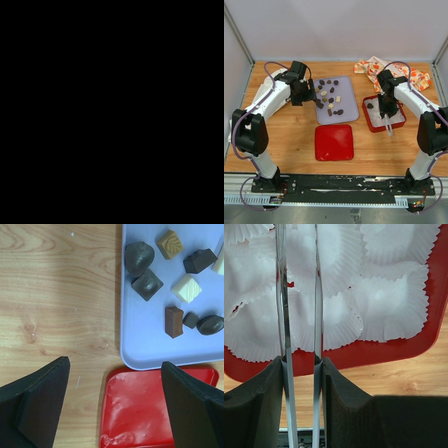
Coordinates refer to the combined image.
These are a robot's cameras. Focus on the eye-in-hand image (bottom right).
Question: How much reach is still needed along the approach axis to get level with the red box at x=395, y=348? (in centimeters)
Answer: 3cm.

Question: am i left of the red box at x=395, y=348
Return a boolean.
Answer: True

